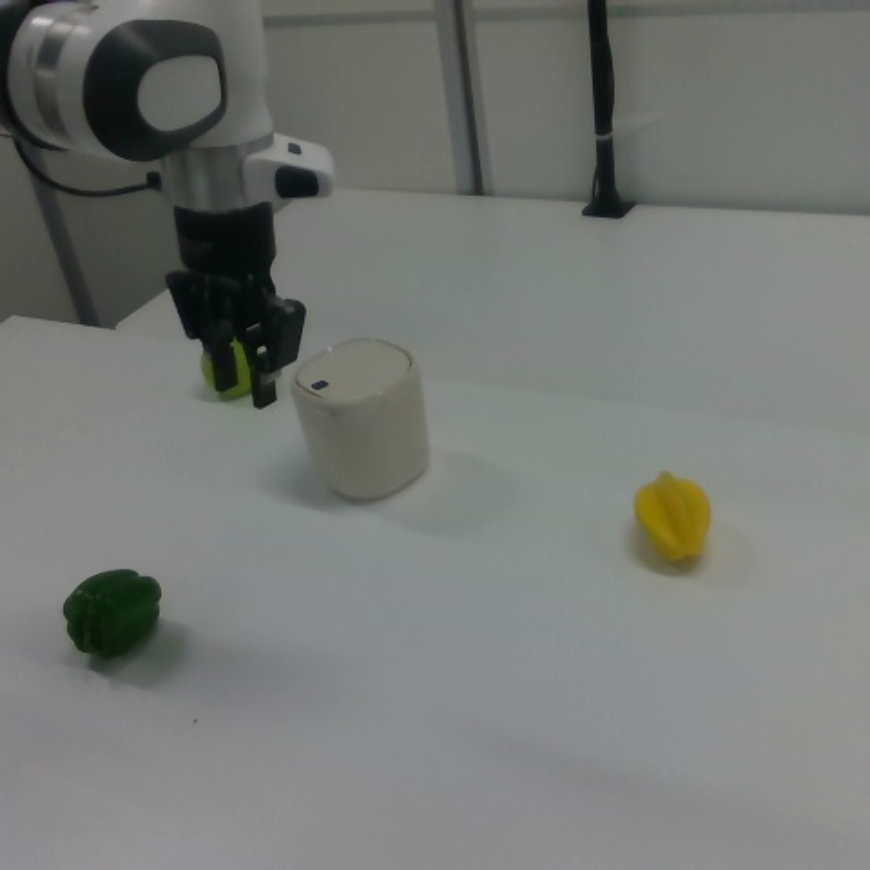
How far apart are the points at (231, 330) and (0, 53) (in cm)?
28.9
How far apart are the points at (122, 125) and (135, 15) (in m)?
0.07
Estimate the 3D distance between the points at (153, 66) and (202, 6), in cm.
7.1
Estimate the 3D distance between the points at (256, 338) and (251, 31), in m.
0.24
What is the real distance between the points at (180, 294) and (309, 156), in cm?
17.7
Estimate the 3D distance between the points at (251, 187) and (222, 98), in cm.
7.8
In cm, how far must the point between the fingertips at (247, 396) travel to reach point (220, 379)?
2.7
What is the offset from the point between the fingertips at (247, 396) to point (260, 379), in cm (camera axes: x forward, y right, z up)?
-3.3, 1.7, 1.2
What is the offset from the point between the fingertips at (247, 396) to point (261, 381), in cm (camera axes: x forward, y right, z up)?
-3.4, 1.8, 1.1
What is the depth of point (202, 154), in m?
0.79
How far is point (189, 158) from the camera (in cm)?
79.3
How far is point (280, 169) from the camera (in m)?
0.81
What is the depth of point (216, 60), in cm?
73.5
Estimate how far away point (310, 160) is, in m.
0.82
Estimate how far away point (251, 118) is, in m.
0.80
